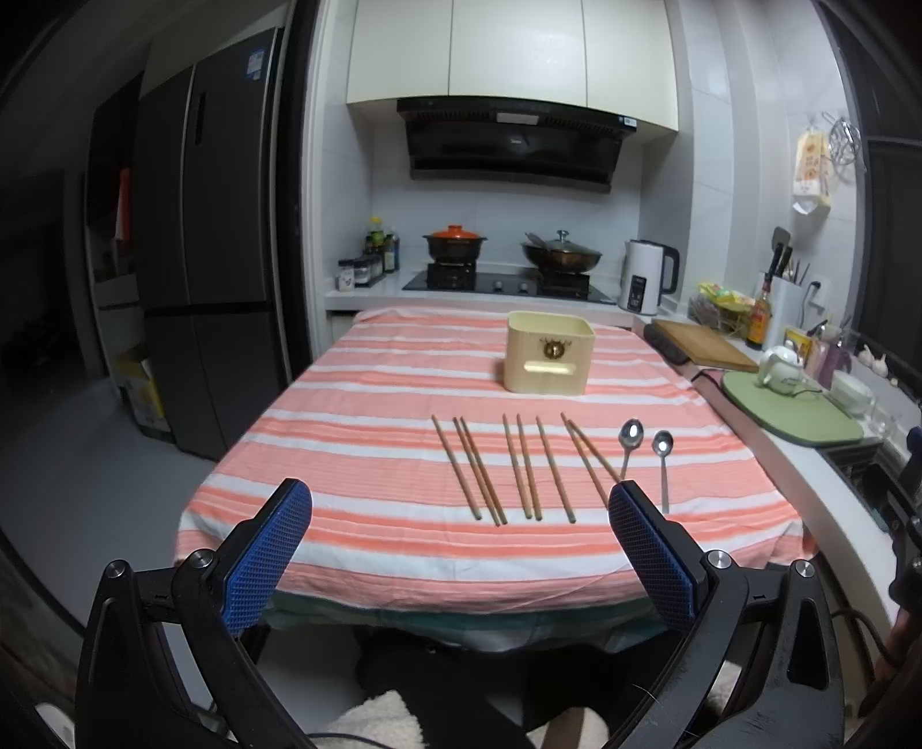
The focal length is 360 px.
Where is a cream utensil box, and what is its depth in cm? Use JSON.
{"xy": [548, 350], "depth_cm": 62.0}
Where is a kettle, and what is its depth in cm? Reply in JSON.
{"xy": [645, 258], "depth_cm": 97.9}
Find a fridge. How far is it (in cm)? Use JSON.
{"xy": [200, 178], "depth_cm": 88.3}
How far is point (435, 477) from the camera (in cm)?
44.9
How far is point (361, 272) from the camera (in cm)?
120.2
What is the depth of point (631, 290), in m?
1.038
